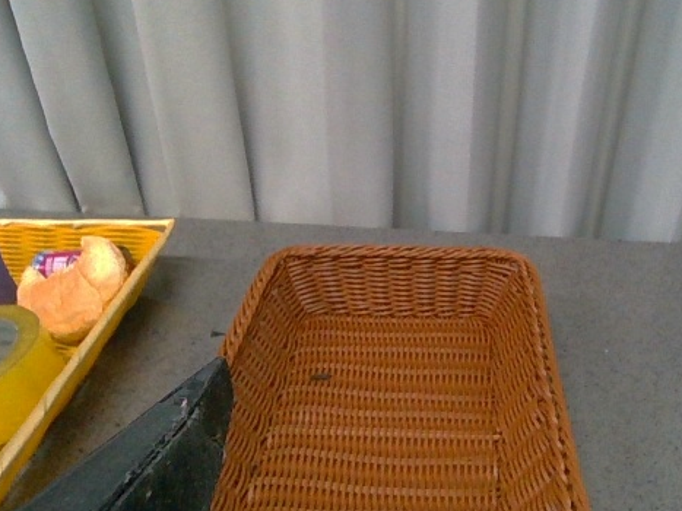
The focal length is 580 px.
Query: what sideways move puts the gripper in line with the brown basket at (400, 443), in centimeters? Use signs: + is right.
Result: -1.7
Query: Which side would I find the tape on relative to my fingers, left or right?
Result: left
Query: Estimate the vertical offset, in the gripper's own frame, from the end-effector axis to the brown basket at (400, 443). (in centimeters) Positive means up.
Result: -26.4
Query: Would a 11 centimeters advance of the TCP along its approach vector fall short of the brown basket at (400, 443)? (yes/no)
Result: yes
